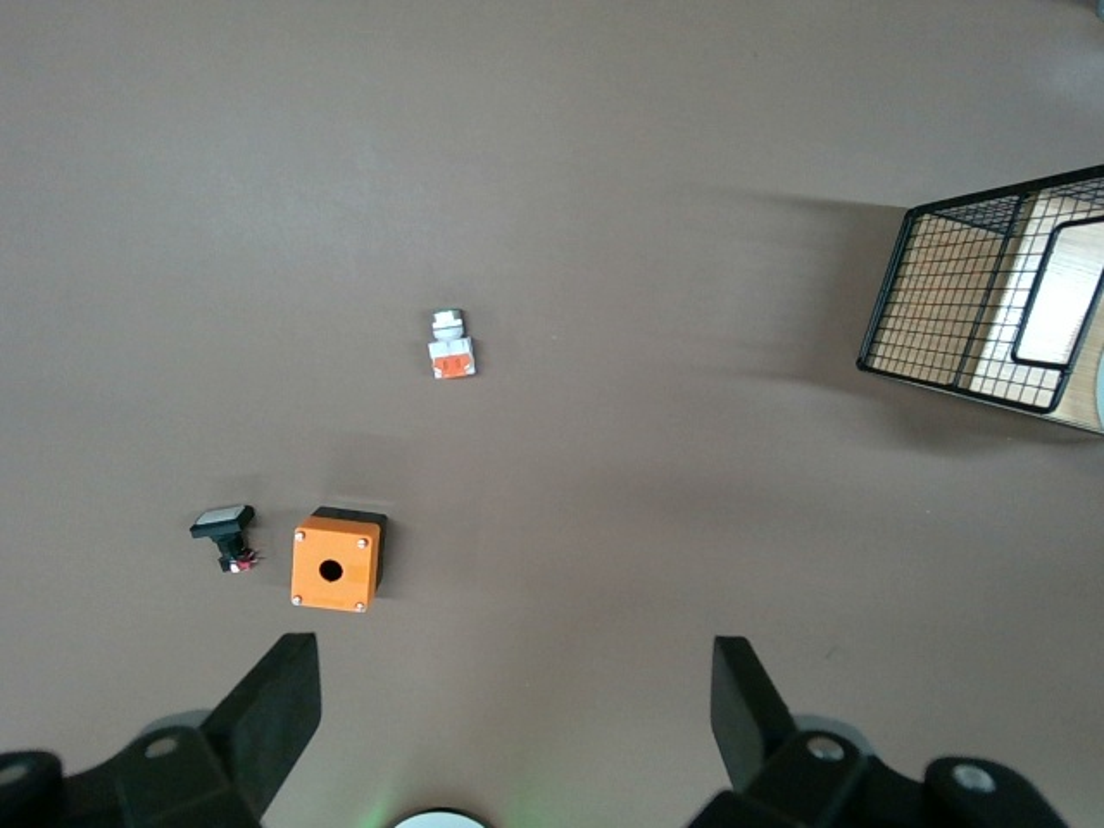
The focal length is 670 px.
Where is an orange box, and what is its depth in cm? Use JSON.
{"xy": [338, 542], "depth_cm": 61.3}
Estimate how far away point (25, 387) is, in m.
0.64
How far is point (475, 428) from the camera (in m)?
0.66
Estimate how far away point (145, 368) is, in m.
0.64
